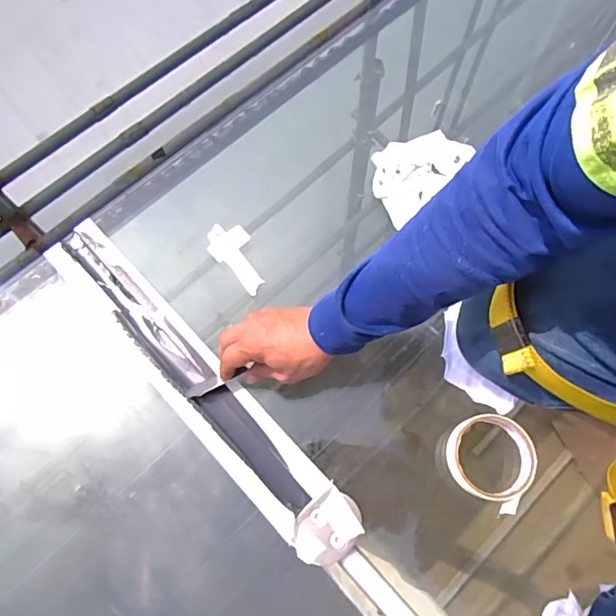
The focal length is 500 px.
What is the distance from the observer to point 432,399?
3.413ft

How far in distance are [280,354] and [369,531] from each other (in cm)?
83.1

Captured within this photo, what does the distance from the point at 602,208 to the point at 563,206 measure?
2.1 centimetres

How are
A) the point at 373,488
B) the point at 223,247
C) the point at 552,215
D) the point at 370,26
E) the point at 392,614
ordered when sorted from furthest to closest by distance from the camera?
the point at 373,488
the point at 370,26
the point at 223,247
the point at 392,614
the point at 552,215

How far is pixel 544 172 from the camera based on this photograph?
1.008ft

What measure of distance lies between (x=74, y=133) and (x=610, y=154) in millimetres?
2029

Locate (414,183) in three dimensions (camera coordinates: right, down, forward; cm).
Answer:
(13.7, -16.0, 64.6)

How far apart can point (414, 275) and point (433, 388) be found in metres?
0.691

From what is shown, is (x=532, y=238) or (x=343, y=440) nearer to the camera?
(x=532, y=238)

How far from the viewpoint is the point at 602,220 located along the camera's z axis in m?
0.310

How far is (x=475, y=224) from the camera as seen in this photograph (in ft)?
1.186

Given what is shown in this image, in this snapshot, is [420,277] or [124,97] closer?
[420,277]

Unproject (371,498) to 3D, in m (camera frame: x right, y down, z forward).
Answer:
(0.151, 0.454, 1.197)

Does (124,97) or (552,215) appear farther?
(124,97)

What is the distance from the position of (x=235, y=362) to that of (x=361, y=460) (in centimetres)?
84.9

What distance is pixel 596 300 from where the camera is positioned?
0.417 meters

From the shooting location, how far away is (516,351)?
443 mm

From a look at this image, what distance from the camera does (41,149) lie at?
74.50 inches

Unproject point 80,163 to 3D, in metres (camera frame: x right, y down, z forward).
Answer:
(-0.858, -0.548, 1.903)

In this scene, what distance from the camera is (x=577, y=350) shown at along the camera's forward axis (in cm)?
43.6

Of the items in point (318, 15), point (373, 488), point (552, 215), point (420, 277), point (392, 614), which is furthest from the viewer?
point (318, 15)

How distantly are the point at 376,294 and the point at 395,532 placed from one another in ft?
2.870

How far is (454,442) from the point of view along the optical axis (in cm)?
54.0
